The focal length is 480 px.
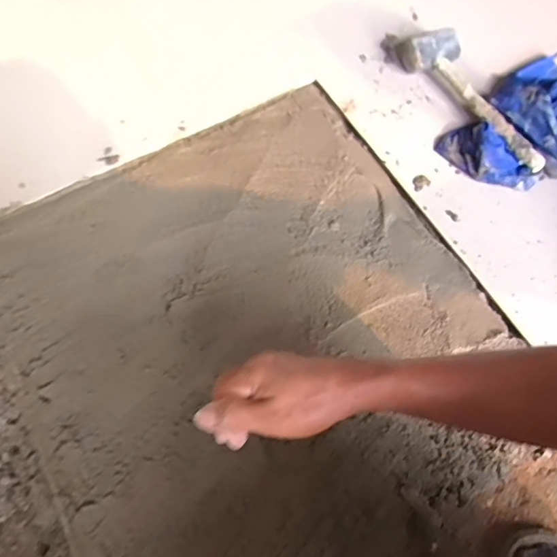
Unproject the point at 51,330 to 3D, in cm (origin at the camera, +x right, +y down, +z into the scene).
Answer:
(-30.5, 6.9, 66.1)

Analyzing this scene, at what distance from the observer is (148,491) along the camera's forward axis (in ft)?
1.878

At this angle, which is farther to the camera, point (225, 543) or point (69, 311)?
point (69, 311)

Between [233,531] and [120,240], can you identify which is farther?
[120,240]

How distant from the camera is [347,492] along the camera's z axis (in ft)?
1.837

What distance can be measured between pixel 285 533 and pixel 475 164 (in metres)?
0.555

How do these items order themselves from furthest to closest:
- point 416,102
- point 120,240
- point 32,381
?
point 416,102
point 120,240
point 32,381

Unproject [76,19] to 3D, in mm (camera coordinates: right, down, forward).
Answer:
(-391, -503, 931)

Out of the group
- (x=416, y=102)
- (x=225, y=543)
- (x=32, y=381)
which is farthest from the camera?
(x=416, y=102)

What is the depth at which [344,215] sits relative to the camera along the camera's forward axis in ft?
2.330

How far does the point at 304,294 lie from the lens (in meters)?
0.659

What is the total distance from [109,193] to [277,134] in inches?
11.07

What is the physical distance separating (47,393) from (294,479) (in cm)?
33.0

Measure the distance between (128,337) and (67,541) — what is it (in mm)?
239

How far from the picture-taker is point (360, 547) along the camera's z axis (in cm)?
53.5

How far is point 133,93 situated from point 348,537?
75.2 centimetres

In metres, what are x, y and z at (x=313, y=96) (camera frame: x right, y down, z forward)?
(0.061, -0.311, 0.803)

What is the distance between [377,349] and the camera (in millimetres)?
625

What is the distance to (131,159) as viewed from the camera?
2.536ft

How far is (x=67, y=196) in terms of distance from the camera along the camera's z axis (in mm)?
750

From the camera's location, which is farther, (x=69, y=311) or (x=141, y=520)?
(x=69, y=311)

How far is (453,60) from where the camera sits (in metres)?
0.763

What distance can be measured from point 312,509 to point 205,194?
0.459 m
